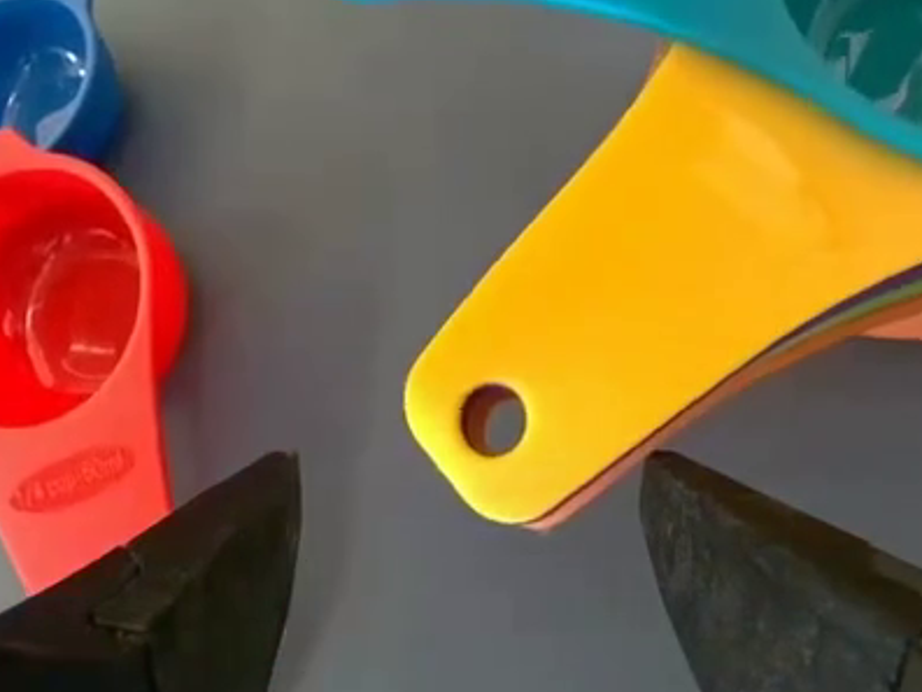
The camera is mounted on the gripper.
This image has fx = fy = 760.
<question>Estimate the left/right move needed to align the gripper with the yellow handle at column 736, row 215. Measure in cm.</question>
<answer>3 cm right</answer>
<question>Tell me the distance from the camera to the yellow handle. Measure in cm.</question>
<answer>9 cm</answer>
